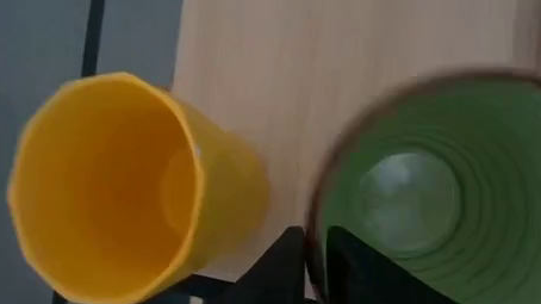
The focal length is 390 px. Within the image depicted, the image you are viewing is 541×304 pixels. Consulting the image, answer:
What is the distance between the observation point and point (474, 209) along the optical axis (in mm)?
139

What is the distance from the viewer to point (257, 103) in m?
0.226

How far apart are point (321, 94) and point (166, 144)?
0.091 metres

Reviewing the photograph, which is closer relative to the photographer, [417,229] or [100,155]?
[417,229]

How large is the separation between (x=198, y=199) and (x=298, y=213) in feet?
0.322

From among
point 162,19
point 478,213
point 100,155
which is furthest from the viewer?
point 162,19

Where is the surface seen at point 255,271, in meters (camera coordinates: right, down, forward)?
(-0.003, 0.024, 0.076)

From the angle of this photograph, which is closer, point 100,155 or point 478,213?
point 478,213

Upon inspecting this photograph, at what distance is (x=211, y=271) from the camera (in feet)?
0.733

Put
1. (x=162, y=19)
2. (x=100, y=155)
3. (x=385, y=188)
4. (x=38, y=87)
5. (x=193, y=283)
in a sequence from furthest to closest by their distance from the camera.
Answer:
(x=38, y=87), (x=162, y=19), (x=193, y=283), (x=100, y=155), (x=385, y=188)

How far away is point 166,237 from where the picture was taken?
216mm

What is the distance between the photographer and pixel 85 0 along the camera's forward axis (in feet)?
4.301

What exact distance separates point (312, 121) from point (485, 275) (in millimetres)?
118

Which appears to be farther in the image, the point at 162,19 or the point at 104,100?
the point at 162,19

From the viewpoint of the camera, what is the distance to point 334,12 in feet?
0.719

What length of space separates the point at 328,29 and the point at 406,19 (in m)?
0.042

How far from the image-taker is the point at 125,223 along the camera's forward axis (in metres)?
0.192

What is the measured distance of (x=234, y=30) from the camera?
0.775 ft

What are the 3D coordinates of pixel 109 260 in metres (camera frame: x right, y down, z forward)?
(-0.069, 0.047, 0.165)

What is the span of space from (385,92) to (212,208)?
12.0 cm

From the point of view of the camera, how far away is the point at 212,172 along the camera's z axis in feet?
0.426

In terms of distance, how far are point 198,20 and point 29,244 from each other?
0.159 m

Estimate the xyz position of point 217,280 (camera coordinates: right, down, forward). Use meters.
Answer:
(-0.031, 0.076, 0.223)
